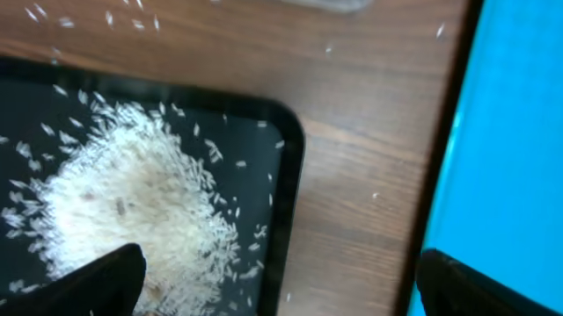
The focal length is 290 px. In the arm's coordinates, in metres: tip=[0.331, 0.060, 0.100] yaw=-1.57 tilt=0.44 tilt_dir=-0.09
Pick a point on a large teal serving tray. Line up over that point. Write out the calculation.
Large teal serving tray: at (519, 132)
Spot straight below the gripper: (273, 204)
Offset right in the picture ≈ 0.182 m
Offset up in the picture ≈ 0.054 m
Picture right, in the arm's axes = (cos(yaw), sin(yaw)) = (cos(-1.57), sin(-1.57)) = (0.001, -1.000)
Picture up, in the arm's axes = (-sin(yaw), cos(yaw)) = (1.000, 0.001)
Move = offset right × picture right + offset up × picture up = 0.182 × (0.001, -1.000) + 0.054 × (1.000, 0.001) = (0.054, -0.182) m
Target = tip + move = (0.331, 0.060) + (0.054, -0.182) = (0.385, -0.122) m
Distance to move = √(0.054² + (-0.182)²) = 0.190 m
Lined up to begin with (within 0.02 m)? 0.190 ≥ 0.02, so no
